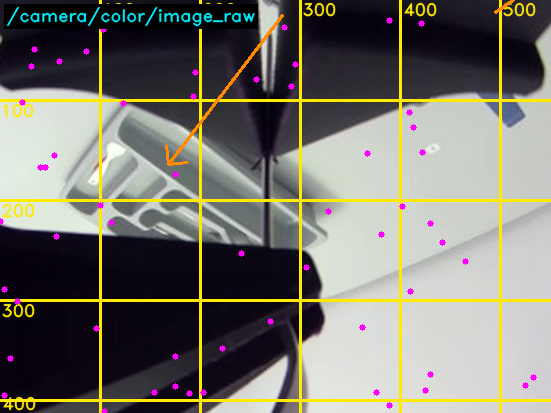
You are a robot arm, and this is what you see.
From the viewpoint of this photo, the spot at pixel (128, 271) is 7.8 cm away.
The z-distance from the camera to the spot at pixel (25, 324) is 6.8 cm.
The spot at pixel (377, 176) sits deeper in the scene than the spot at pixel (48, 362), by 51.3 cm.
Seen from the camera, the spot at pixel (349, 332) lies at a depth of 82.6 cm.
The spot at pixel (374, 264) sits 77.4 cm from the camera.
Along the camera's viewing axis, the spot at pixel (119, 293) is 7.5 cm out.
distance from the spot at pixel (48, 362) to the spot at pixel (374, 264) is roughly 75.7 cm
